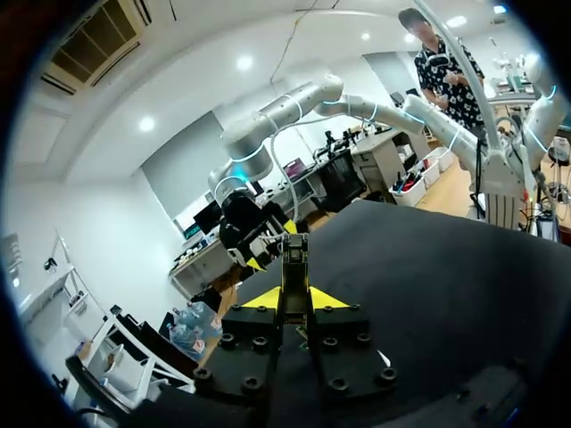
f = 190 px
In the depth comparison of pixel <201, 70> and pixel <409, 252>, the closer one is pixel <409, 252>.
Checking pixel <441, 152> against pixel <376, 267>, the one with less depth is pixel <376, 267>.
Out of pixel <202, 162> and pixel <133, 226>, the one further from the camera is pixel <202, 162>.
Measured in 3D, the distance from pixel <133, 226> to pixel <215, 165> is 5.7 feet.
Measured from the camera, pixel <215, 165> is 9.6 feet away.
